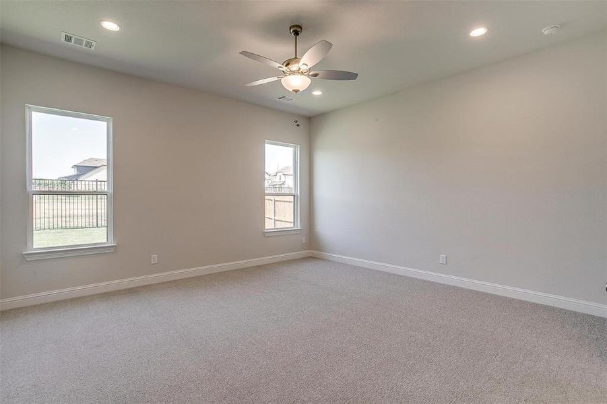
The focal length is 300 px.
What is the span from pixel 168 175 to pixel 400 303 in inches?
142

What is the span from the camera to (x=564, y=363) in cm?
218

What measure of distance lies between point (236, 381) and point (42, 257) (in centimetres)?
301

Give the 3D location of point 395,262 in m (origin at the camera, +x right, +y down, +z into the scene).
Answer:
(1.47, 0.98, 4.81)

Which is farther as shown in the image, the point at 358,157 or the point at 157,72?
the point at 358,157

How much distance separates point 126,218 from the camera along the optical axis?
4.05 metres

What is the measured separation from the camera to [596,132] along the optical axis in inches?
121

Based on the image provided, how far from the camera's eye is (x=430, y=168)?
4410 millimetres

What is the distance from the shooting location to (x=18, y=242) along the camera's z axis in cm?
333

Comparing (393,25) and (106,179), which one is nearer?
(393,25)

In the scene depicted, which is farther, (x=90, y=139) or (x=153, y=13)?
(x=90, y=139)

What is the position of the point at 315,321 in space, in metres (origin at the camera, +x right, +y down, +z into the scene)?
(0.12, 1.18, 2.95)

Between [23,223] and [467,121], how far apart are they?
18.2ft

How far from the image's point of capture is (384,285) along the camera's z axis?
4.14m

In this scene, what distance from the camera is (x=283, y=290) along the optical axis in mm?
3943

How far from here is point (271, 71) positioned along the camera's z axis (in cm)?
392

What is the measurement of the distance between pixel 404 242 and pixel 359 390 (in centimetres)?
312

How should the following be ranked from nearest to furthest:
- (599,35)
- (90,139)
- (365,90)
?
(599,35), (90,139), (365,90)

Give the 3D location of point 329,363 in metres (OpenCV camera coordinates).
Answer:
(0.19, 1.19, 2.20)

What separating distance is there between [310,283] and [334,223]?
178cm

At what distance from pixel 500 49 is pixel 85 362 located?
16.2 feet

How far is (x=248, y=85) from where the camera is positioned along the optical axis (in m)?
3.22

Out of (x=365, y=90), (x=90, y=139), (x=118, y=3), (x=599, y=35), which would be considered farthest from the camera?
(x=365, y=90)
